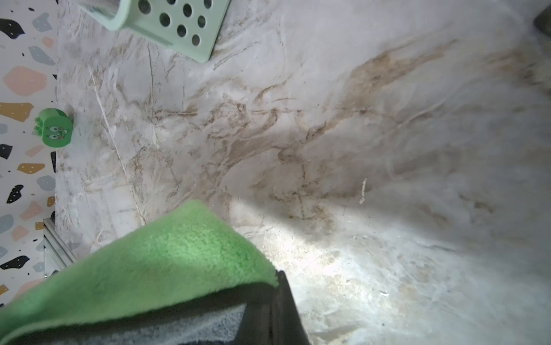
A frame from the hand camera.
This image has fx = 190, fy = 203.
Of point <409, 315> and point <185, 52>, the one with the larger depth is point <185, 52>.
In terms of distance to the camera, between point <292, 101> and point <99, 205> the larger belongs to point <99, 205>.
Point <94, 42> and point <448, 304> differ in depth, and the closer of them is point <448, 304>.
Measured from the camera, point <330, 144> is 14.4 cm away.
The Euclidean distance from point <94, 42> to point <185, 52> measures 27.2 cm.
